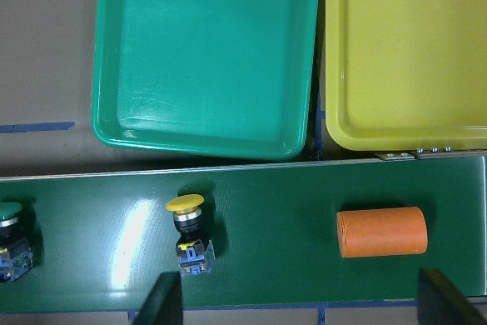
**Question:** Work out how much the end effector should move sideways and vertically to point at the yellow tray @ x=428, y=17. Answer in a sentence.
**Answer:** Relative to where the gripper currently aims, the yellow tray @ x=428, y=17 lies 17.4 cm to the right and 16.6 cm up.

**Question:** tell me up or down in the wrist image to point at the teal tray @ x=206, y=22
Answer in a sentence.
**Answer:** For the jaws to point directly at the teal tray @ x=206, y=22, the camera frame direction is up.

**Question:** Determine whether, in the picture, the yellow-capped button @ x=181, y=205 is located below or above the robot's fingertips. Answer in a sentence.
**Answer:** The yellow-capped button @ x=181, y=205 appears above the robot's fingertips in the picture.

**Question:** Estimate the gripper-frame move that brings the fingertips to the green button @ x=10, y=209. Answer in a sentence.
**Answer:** In the end effector's own frame, reaching the green button @ x=10, y=209 takes a move of 28.8 cm to the left, 4.5 cm down and 24.7 cm forward.

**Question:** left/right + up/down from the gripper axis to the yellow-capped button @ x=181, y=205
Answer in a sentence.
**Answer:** To line the gripper up with the yellow-capped button @ x=181, y=205 in its own frame, it should move 10.0 cm to the left and 3.5 cm down.

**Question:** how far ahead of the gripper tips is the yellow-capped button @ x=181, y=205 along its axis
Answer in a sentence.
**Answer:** To be level with the yellow-capped button @ x=181, y=205, the gripper must still advance 22.9 cm.

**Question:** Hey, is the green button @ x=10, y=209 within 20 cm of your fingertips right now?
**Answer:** No.

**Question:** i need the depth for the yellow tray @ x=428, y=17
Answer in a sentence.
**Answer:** From the lens, the yellow tray @ x=428, y=17 is about 45.2 cm away.

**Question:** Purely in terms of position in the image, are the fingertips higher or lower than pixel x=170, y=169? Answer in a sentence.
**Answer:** In the image, the fingertips appear lower than pixel x=170, y=169.

